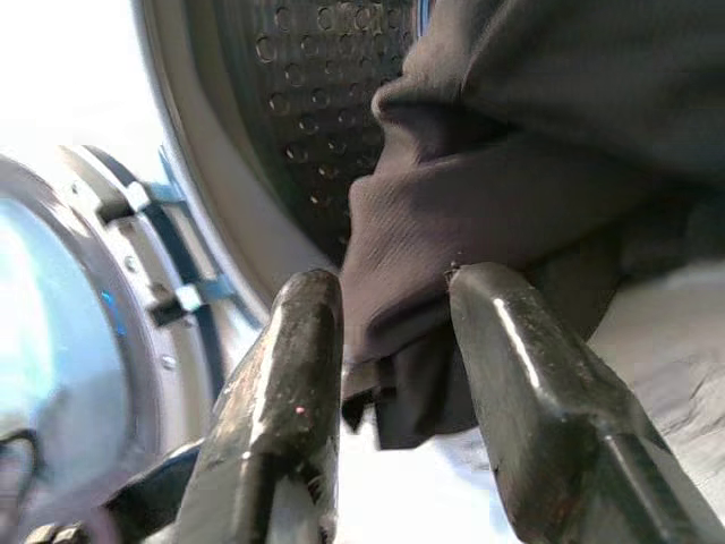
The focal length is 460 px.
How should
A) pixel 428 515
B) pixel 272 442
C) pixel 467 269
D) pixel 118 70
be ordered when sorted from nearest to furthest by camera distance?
pixel 272 442 < pixel 467 269 < pixel 428 515 < pixel 118 70

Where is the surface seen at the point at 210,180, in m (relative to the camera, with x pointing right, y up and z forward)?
(-0.100, 0.056, 0.298)

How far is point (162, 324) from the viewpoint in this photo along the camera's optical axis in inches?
12.31

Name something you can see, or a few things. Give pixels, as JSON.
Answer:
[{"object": "drum", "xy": [283, 124]}]

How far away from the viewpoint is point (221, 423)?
5.9cm

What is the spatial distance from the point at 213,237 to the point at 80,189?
10.6 cm

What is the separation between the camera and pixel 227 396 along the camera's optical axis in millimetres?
63

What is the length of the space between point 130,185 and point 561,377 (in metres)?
0.324

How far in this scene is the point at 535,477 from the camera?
0.202 ft

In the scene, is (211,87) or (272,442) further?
(211,87)

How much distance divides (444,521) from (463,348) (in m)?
0.162

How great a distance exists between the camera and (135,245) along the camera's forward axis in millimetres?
308

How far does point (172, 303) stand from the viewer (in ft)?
1.021

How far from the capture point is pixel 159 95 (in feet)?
0.929

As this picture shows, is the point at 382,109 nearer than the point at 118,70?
Yes

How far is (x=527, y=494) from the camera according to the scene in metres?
0.064

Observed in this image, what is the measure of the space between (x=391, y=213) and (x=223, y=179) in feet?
0.693

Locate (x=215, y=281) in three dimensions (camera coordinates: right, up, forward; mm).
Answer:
(-102, -10, 317)
